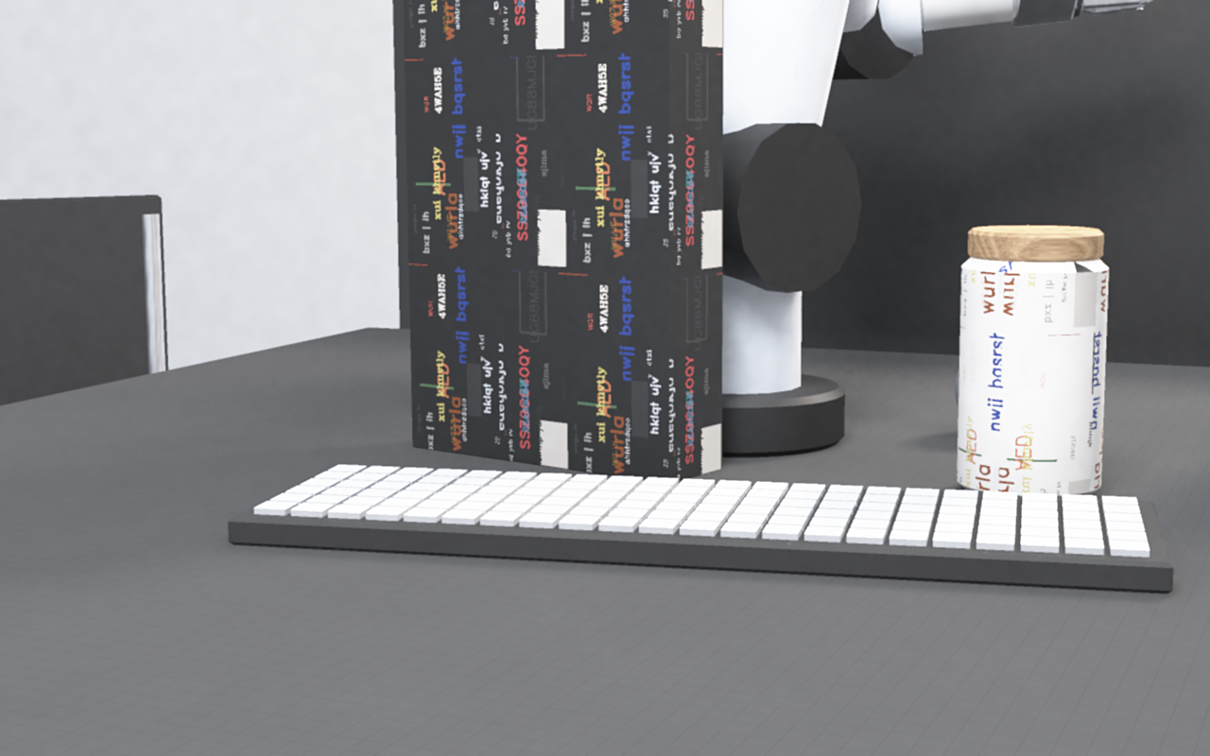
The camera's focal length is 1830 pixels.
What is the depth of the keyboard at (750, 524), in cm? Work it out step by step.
Physical span ≈ 42.4 cm
Edges: (268, 499), (1166, 546)
Apparent span = sqrt((1166 - 268)^2 + (546 - 499)^2) = 899 px
Depth = focal length * physical span / apparent span = 1830 * 42.4 / 899 = 86.3 cm
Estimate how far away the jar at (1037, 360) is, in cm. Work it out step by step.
Physical span ≈ 7.4 cm
Edges: (959, 359), (1104, 362)
Apparent span = sqrt((1104 - 959)^2 + (362 - 359)^2) = 145 px
Depth = focal length * physical span / apparent span = 1830 * 7.4 / 145 = 93.4 cm
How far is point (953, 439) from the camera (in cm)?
114.8
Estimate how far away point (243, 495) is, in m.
0.992
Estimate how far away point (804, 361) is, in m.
1.511
